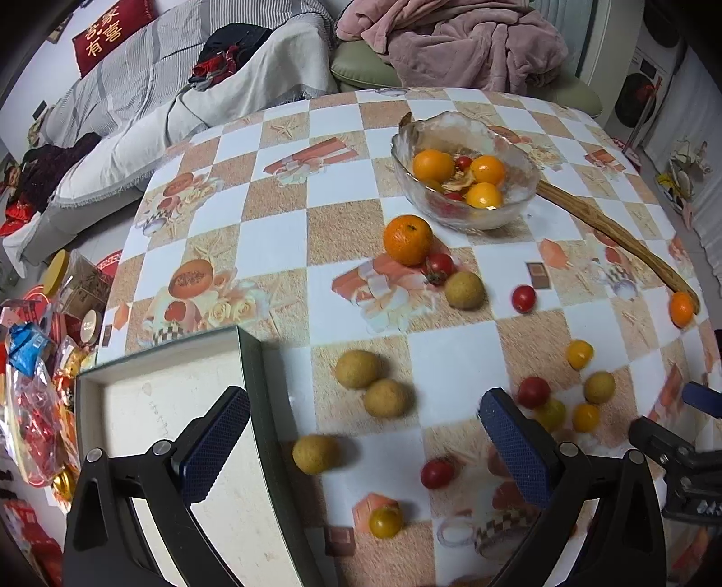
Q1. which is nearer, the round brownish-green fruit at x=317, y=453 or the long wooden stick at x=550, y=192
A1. The round brownish-green fruit

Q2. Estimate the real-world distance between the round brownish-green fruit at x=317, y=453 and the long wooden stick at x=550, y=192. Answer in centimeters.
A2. About 30.6 cm

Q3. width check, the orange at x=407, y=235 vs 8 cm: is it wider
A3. No

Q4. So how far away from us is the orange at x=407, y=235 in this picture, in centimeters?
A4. About 18.3 cm

